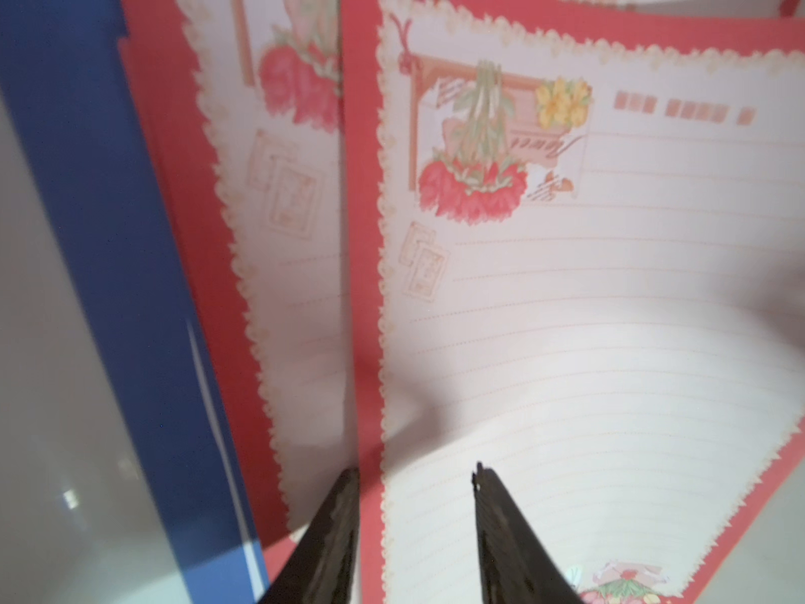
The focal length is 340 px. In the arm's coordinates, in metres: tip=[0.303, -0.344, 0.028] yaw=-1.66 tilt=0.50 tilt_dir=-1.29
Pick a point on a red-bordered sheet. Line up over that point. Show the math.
Red-bordered sheet: pixel (509, 135)
Where the gripper would land: (401, 463)
Offset right in the image ~ 0.024 m
Offset up in the image ~ 0.087 m
Image right, in the arm's axes = (cos(yaw), sin(yaw)) = (cos(-1.66), sin(-1.66)) = (-0.089, -0.996)
Image up, in the arm's axes = (-sin(yaw), cos(yaw)) = (0.996, -0.089)
Move = offset right * image right + offset up * image up = 0.024 * (-0.089, -0.996) + 0.087 * (0.996, -0.089) = (0.085, -0.032) m
New position = tip + move = (0.303, -0.344) + (0.085, -0.032) = (0.388, -0.376) m
Length of the move = sqrt(0.085**2 + (-0.032)**2) = 0.091 m
Lined up to begin with (within 0.02 m)? 0.091 >= 0.02, so no
